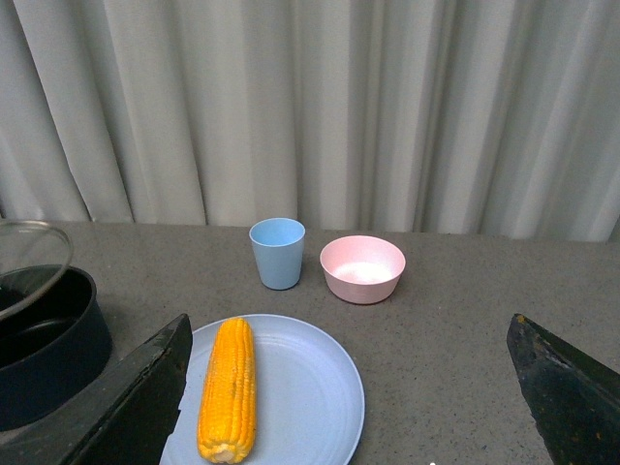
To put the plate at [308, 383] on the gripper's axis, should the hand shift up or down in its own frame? Down.
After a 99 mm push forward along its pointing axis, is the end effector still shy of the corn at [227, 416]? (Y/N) Y.
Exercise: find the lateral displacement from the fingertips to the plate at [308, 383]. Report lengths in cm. 1.1 cm left.
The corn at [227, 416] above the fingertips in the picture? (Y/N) N.
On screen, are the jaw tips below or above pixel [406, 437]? Above.
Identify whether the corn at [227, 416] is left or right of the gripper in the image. Left.
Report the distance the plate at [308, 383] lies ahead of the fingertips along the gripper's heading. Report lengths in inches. Approx. 8.0 in.
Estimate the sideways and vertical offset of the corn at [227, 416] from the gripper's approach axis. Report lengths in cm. 8.1 cm left and 23.3 cm down.
